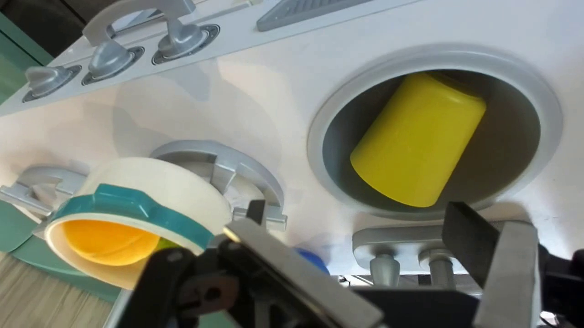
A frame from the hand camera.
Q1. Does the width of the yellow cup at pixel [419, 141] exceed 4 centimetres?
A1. yes

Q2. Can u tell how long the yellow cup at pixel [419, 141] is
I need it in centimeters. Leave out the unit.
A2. 9.4

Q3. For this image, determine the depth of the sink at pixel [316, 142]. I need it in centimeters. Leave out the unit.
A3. 24.2

